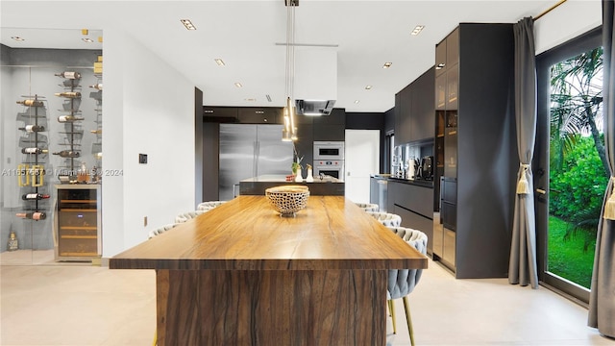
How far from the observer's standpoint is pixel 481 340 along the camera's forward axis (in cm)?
212

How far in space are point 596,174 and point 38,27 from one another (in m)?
5.37

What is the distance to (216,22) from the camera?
3.25 metres

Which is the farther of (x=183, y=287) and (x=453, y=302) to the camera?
(x=453, y=302)

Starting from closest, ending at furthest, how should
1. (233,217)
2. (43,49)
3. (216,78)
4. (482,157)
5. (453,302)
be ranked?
(233,217) → (453,302) → (482,157) → (43,49) → (216,78)

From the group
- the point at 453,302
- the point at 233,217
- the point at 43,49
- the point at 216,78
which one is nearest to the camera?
the point at 233,217

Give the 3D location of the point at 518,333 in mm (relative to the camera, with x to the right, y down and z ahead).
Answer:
(1403, 1065, 2213)

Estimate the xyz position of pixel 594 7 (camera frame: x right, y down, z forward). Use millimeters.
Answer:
(2102, -1215, 2438)

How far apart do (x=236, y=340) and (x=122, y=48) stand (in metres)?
3.49

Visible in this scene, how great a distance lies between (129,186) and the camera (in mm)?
3699

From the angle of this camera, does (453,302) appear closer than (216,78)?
Yes

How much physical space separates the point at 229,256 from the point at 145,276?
2.71m

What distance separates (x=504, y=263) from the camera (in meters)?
3.27

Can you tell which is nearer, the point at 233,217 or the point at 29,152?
the point at 233,217

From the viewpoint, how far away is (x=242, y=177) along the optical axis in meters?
7.64

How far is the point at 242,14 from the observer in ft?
10.1

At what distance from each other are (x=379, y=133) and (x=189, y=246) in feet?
24.5

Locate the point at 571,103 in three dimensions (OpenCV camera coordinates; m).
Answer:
(2.29, -0.60, 2.89)

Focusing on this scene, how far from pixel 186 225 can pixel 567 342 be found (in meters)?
2.44

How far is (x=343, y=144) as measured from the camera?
7633 mm

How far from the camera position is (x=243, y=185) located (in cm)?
351

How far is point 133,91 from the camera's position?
3.77 metres

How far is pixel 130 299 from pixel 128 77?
234 cm
